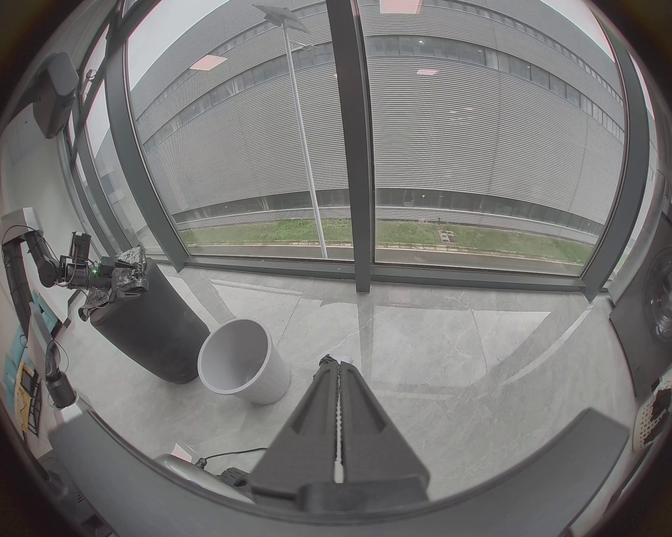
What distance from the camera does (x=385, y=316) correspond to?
732 millimetres

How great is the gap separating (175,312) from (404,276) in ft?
3.139

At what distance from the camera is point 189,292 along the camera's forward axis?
0.996 metres

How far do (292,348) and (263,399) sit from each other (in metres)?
0.236

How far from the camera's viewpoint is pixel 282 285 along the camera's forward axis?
95.8 centimetres

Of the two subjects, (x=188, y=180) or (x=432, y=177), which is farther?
(x=188, y=180)

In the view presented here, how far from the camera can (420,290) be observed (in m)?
0.812

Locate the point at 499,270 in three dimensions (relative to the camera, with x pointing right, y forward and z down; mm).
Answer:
(855, 751, 10)

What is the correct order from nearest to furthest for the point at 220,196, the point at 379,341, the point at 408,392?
the point at 408,392
the point at 379,341
the point at 220,196

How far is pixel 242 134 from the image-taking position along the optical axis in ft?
2.023

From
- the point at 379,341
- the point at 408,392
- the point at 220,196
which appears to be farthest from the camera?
the point at 220,196

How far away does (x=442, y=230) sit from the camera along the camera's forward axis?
714 millimetres

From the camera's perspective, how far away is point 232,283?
1018 millimetres

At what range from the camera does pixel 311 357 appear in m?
0.632

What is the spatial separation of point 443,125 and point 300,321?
3.070 ft

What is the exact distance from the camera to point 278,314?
803mm

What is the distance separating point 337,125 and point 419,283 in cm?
76.0

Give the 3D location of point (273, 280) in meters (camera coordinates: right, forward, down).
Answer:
(-0.351, 0.991, 0.068)

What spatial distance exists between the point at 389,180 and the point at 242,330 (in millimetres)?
736

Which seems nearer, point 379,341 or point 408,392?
point 408,392

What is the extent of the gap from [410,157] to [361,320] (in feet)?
2.158

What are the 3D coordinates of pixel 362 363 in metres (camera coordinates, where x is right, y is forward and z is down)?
(0.092, 0.593, 0.334)
